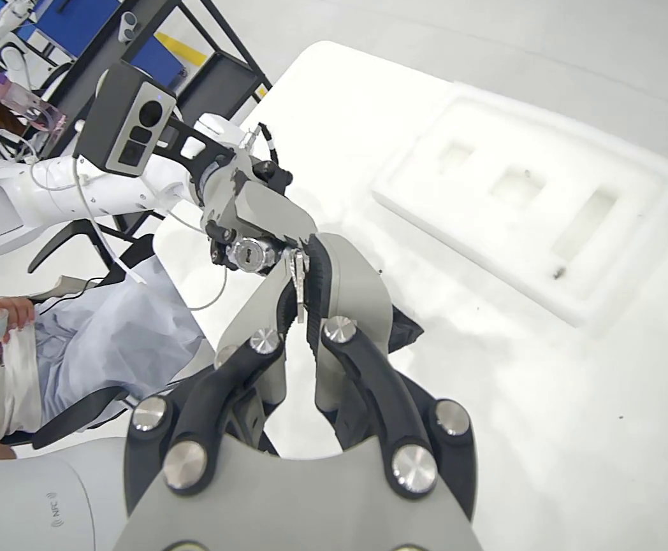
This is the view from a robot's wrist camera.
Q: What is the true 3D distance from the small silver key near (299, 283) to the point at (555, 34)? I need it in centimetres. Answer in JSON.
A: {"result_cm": 152.8}
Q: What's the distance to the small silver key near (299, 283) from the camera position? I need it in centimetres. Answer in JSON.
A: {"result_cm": 11.6}
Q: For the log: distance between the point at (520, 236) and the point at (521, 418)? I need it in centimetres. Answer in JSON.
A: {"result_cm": 20.9}
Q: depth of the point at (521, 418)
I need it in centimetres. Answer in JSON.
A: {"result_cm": 35.2}
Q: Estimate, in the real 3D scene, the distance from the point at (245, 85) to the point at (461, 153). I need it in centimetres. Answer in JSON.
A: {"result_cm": 95.5}
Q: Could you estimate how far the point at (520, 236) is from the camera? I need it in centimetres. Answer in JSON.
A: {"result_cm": 37.0}
